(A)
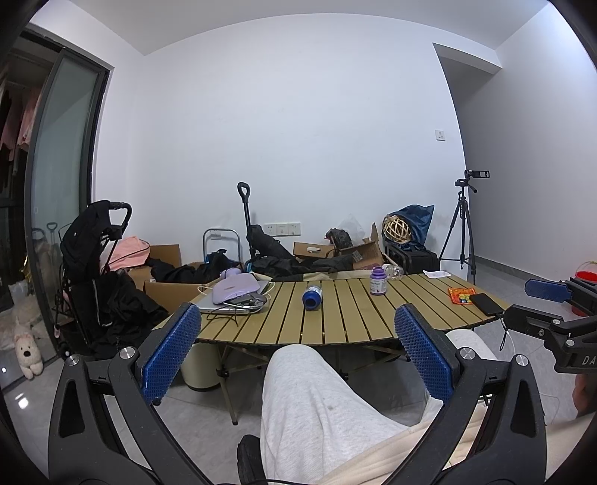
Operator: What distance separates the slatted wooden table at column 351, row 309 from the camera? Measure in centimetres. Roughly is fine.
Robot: roughly 70 cm
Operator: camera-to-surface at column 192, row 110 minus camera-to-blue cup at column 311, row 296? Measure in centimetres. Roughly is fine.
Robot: roughly 80 cm
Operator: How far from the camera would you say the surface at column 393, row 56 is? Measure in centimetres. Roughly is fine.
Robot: roughly 140 cm
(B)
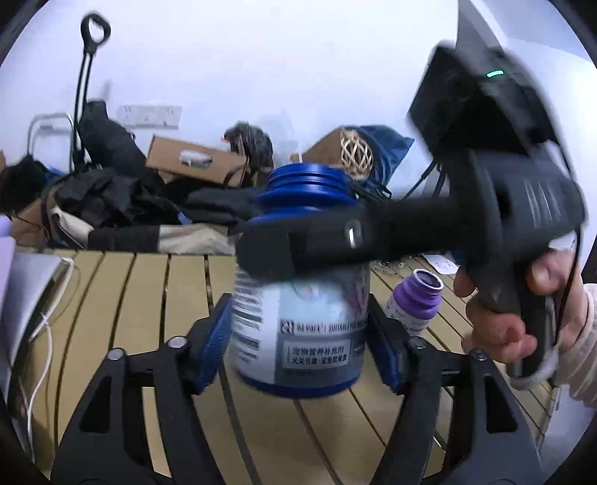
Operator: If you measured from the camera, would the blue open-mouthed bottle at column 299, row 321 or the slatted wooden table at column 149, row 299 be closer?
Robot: the blue open-mouthed bottle
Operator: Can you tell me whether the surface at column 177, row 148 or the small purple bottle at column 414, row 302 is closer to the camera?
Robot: the small purple bottle at column 414, row 302
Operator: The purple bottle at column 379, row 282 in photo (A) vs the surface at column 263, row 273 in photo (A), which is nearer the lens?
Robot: the purple bottle at column 379, row 282 in photo (A)
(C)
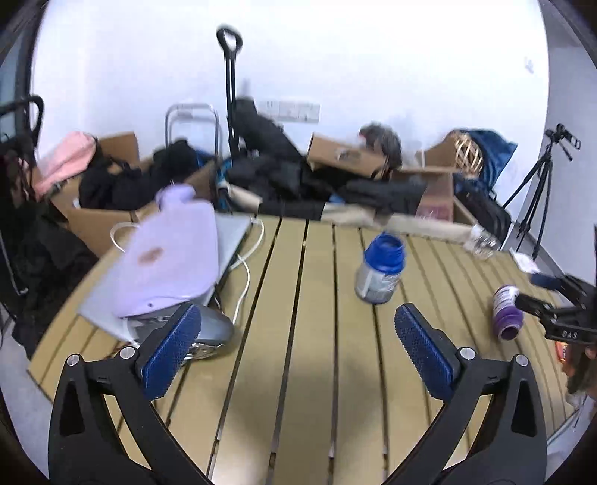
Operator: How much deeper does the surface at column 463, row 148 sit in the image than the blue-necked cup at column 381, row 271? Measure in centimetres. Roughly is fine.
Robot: roughly 41 cm
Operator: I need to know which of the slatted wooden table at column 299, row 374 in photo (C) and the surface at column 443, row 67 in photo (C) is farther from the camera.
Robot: the surface at column 443, row 67 in photo (C)
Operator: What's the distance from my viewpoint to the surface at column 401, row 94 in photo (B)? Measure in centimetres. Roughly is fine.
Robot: roughly 89 cm
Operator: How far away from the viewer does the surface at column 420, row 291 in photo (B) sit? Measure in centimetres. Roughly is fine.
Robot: roughly 22 cm
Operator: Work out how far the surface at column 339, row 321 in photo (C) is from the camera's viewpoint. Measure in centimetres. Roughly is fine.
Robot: roughly 30 cm
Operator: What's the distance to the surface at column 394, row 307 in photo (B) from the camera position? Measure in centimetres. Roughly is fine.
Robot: roughly 23 cm
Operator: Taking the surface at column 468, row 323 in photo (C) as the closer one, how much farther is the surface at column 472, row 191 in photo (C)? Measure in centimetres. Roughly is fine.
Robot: roughly 33 cm
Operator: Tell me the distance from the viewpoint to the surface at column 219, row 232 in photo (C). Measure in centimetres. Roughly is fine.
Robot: roughly 41 cm
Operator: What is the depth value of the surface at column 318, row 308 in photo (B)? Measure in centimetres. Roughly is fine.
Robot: roughly 8 cm
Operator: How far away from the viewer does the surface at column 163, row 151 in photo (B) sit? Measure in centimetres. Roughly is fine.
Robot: roughly 38 cm
